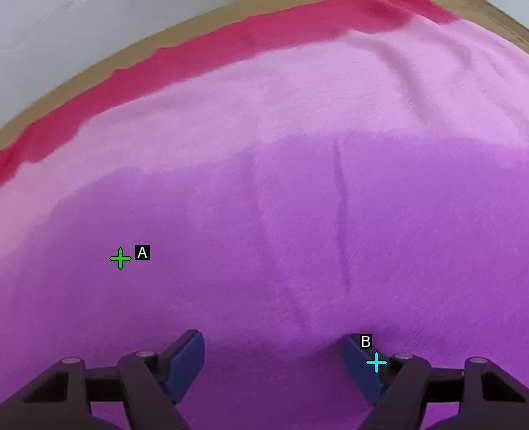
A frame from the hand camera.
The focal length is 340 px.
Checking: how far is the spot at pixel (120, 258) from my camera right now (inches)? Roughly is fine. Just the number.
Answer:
9
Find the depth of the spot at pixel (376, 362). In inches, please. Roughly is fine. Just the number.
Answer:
4
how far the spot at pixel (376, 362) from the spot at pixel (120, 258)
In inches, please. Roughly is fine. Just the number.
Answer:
7
